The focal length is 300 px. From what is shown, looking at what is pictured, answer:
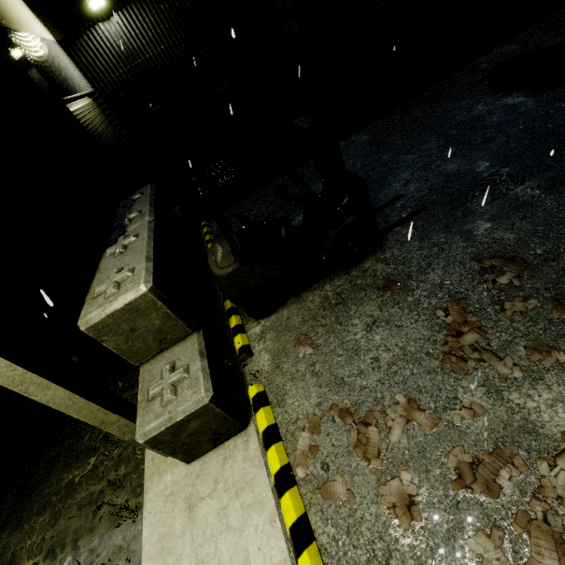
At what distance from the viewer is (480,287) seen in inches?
146

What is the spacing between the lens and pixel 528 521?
230cm

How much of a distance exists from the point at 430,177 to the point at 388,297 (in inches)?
115

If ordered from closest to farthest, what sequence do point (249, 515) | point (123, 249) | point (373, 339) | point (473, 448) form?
point (473, 448) → point (249, 515) → point (373, 339) → point (123, 249)

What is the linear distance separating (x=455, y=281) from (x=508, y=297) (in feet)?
1.98

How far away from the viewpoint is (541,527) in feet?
7.40

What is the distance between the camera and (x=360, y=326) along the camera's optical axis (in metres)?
4.07

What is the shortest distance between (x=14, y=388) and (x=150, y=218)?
3.04m

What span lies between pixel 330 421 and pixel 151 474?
8.31 ft

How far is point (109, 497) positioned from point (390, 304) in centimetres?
504

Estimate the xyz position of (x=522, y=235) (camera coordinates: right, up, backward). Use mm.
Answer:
(3220, 631, -3949)

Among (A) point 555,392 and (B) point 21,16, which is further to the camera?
(B) point 21,16

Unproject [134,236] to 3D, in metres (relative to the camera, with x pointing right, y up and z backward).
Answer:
(-2.20, 0.69, -4.49)

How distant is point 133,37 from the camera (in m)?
10.3

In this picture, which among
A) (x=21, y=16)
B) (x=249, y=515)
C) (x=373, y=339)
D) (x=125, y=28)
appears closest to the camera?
(x=249, y=515)

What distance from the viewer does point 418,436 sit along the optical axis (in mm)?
2960

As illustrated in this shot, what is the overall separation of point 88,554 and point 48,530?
3.62 ft

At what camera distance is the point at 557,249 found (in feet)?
11.9

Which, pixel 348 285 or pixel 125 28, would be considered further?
pixel 125 28

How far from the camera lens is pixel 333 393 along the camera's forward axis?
3.61 metres

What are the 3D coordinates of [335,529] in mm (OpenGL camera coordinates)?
(485, -2248, -2761)

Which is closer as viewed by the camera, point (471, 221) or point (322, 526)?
point (322, 526)

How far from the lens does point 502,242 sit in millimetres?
4009
